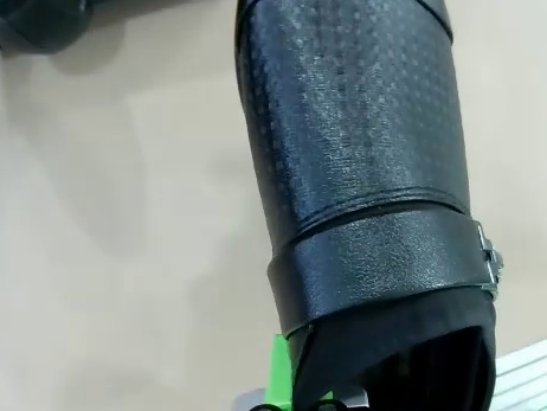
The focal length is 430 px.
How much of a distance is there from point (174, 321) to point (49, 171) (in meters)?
0.166

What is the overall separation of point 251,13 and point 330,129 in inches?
1.83

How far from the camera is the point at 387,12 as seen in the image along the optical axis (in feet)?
0.376

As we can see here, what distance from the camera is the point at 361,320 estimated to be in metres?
0.098

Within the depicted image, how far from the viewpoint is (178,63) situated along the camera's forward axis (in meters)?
0.338

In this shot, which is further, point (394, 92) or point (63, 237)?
point (63, 237)

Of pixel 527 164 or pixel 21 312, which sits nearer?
pixel 21 312

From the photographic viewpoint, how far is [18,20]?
199 millimetres

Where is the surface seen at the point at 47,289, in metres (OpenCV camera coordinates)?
(-0.195, 0.068, 0.331)

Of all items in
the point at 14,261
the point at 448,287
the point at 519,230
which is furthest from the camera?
the point at 519,230

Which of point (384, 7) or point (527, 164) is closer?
point (384, 7)

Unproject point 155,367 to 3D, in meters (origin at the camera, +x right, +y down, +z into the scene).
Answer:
(-0.101, 0.135, 0.338)

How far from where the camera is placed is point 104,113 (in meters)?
0.334

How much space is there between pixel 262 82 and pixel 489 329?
9.4 centimetres

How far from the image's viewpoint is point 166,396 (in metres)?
0.338

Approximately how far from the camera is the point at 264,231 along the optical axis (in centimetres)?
34.3

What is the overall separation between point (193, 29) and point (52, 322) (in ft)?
0.906

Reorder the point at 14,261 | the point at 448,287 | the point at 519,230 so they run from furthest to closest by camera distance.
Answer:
the point at 519,230
the point at 14,261
the point at 448,287

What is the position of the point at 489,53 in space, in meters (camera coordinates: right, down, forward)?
(0.202, -0.149, 0.358)

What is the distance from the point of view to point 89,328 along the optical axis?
333 mm

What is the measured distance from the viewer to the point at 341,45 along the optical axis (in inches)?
4.40

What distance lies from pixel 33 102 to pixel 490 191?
414mm

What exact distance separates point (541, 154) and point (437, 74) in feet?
1.058
